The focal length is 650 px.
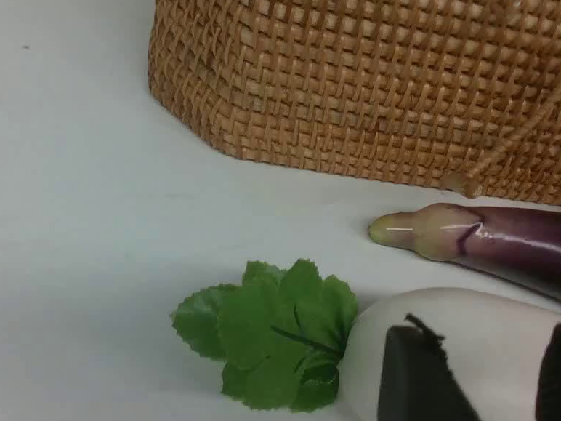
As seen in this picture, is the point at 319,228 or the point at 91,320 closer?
the point at 91,320

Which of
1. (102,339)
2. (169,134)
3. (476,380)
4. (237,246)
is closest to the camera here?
(476,380)

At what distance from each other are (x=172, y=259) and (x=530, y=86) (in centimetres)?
16.5

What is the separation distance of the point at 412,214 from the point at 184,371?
0.403ft

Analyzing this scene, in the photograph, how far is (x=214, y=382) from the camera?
22.5 cm

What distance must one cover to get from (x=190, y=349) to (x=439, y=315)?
8.6 centimetres

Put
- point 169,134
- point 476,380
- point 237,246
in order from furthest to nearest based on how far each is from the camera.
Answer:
point 169,134 → point 237,246 → point 476,380

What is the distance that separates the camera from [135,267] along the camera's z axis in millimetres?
249

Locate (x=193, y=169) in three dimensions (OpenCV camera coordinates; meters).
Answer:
(-0.039, -0.019, 0.295)

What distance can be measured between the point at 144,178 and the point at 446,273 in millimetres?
137

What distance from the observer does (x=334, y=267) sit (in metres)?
0.276

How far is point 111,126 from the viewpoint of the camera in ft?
0.987

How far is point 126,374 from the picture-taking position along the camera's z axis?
0.715 ft

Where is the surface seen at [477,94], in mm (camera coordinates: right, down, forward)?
(83, -49, 285)

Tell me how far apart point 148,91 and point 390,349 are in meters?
0.247

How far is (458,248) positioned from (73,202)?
0.523 ft

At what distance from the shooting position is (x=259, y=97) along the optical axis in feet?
0.920

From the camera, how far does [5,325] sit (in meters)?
0.218

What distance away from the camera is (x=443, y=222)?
277 millimetres

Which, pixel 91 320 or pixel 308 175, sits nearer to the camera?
pixel 91 320

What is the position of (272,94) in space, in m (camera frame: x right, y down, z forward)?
(-0.004, -0.049, 0.280)

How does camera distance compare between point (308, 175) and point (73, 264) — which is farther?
point (308, 175)

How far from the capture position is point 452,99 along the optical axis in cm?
28.7
